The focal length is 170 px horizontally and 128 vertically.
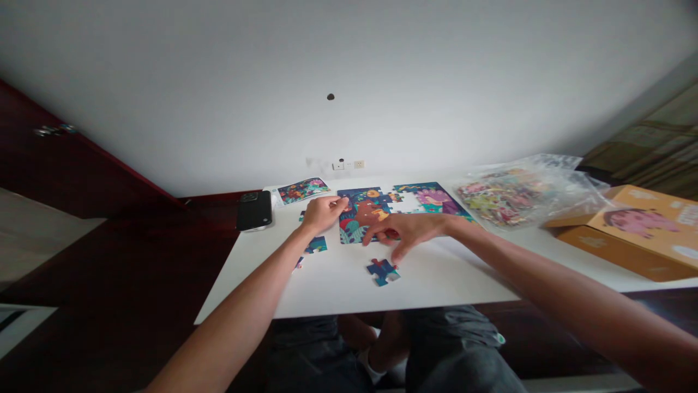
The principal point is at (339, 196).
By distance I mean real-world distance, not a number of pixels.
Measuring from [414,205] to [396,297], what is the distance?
0.27 meters

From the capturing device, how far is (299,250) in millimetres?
329

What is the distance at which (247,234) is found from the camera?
42.2 centimetres

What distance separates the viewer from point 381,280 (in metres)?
0.30

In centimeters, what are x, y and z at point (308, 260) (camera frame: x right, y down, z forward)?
(-6.4, 17.4, 34.5)

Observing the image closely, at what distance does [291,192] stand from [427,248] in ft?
1.39

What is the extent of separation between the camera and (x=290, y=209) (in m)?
0.48

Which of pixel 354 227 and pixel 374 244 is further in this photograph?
pixel 354 227

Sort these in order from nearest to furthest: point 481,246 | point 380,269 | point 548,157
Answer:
point 481,246 → point 380,269 → point 548,157

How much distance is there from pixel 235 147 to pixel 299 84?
3.285 ft

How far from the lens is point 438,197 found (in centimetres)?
46.0

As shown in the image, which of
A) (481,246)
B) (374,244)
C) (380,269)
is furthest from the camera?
(374,244)

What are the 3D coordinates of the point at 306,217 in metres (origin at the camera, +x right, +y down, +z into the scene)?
(-0.074, 0.065, 0.378)

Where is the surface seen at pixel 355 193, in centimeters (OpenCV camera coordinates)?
(4.8, -0.9, 51.0)

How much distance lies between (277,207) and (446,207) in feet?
1.50

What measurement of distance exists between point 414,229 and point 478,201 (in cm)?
24.4

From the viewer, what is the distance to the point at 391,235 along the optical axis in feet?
1.16

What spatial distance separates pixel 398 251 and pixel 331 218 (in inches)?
5.96

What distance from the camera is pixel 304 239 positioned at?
1.096 feet

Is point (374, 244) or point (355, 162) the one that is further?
point (355, 162)

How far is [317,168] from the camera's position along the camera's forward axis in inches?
56.13

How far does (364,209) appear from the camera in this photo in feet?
1.47

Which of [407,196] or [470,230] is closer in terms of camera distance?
[470,230]
